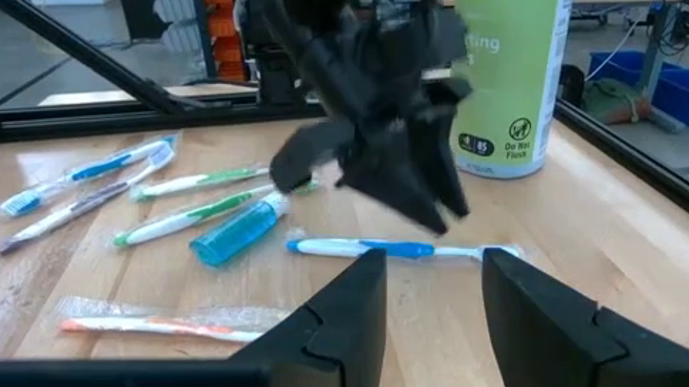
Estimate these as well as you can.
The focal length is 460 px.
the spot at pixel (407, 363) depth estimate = 28 centimeters
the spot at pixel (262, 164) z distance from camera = 52 centimeters
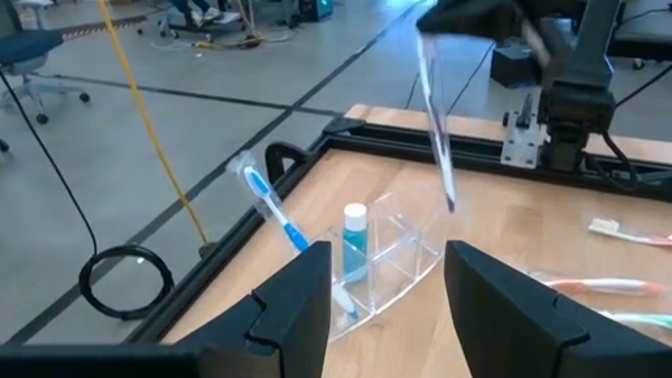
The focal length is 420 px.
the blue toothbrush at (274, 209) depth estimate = 38 centimeters
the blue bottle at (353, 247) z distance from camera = 44 centimeters
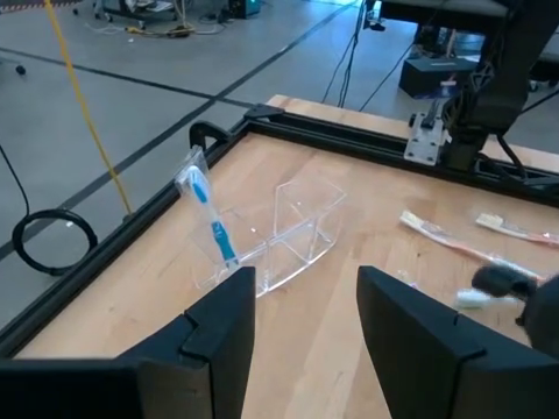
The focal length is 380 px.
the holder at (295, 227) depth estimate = 50 centimeters
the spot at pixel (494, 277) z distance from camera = 33 centimeters
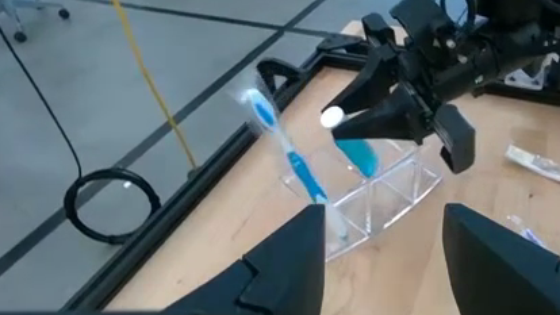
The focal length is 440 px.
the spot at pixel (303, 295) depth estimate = 8 centimeters
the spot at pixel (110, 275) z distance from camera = 42 centimeters
